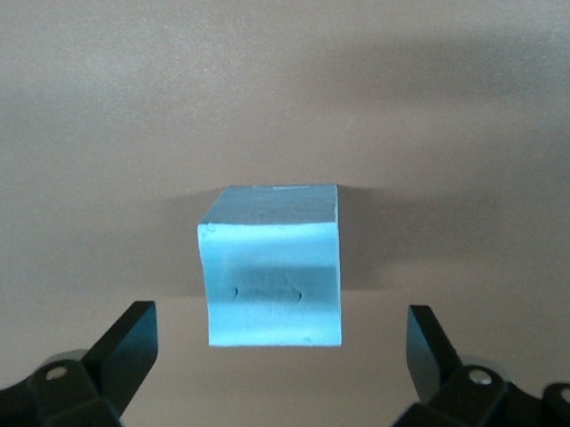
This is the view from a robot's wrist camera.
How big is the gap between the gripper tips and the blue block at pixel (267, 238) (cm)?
~4 cm
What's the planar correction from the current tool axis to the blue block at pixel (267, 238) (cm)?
left by 1 cm, then up by 3 cm
